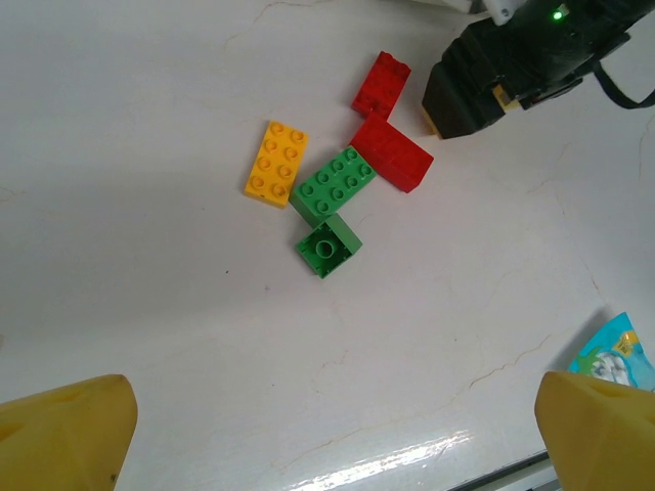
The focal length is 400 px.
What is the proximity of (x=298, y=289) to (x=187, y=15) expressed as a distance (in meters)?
0.234

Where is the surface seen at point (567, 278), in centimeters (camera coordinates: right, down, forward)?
(22.2, 3.1, 37.0)

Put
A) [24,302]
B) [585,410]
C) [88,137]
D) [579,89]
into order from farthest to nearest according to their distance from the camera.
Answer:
[579,89] → [88,137] → [24,302] → [585,410]

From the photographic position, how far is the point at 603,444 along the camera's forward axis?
7.2cm

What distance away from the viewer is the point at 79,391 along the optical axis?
0.270ft

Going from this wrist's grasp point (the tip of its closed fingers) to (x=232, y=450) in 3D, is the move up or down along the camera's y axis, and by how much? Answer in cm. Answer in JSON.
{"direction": "down", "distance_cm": 9.6}

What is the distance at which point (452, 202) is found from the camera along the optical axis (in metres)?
0.351

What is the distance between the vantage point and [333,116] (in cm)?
33.5

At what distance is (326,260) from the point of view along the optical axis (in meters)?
0.289

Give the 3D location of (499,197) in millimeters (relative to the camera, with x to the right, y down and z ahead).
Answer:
(158, -43, 368)

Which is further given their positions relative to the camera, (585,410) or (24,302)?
(24,302)

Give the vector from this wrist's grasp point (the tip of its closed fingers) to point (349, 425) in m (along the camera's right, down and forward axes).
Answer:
(0.013, 0.091, 0.186)

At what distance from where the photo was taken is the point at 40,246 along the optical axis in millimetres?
249

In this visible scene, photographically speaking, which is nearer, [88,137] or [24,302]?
[24,302]

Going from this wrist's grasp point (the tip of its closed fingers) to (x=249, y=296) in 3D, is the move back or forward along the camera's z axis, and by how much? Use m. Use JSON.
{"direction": "forward", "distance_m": 0.186}

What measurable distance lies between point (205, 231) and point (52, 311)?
0.103 metres

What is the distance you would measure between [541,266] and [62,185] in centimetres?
38.7

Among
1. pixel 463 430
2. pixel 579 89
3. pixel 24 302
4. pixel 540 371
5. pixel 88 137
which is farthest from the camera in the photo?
pixel 579 89

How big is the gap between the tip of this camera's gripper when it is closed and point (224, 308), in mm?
193

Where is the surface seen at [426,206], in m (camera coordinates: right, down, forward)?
(0.083, -0.033, 0.341)

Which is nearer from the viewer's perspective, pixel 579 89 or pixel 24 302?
pixel 24 302

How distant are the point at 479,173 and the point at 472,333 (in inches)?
5.73

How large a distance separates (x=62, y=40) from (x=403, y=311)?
31.7 centimetres

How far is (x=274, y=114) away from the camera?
12.56 inches

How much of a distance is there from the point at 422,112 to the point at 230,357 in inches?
10.42

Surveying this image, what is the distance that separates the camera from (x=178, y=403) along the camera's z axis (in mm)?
251

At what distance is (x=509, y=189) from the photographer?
14.70 inches
